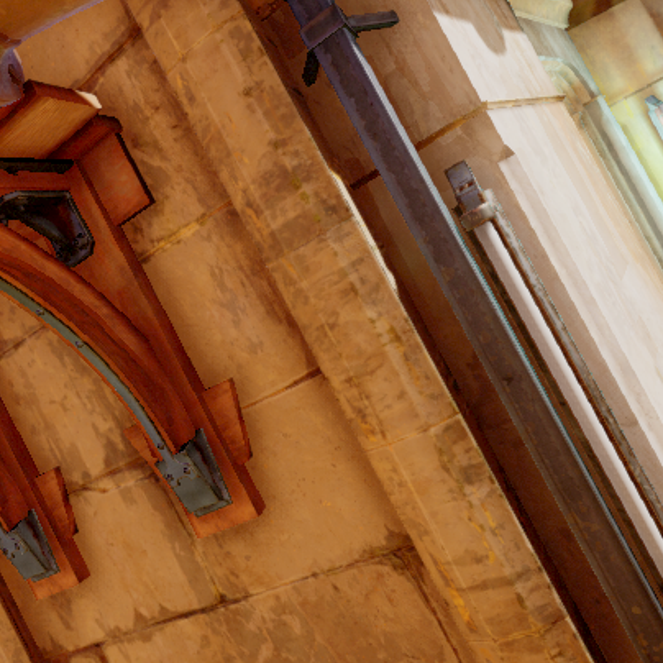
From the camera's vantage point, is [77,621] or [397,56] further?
[77,621]

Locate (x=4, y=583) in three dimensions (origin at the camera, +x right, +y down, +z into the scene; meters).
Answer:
(-1.62, 1.22, 2.74)

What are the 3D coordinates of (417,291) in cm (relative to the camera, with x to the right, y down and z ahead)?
(32, -16, 197)

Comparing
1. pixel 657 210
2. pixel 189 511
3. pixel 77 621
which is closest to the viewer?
pixel 189 511

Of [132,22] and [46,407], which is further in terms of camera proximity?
[46,407]

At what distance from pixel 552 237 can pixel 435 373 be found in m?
0.65

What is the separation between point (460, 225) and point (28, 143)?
4.92 feet

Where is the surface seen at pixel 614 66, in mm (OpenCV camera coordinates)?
(2383, -2243, 4197)

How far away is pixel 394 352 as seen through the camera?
5.47 ft

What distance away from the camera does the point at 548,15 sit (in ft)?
12.2

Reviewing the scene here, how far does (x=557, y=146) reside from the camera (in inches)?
83.9

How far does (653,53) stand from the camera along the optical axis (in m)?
4.18

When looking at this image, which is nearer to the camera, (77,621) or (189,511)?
(189,511)

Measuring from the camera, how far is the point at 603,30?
4.17m

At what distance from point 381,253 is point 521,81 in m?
1.00

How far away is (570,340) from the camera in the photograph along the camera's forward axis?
1736mm

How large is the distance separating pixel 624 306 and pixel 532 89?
1.00 m

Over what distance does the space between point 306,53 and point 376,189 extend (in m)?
0.58

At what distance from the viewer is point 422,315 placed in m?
1.98

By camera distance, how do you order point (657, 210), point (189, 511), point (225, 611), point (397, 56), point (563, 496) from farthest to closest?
point (657, 210), point (225, 611), point (189, 511), point (397, 56), point (563, 496)

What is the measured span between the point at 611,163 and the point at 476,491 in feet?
11.5

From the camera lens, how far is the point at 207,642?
2.37 m

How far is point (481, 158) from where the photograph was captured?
1.78 m
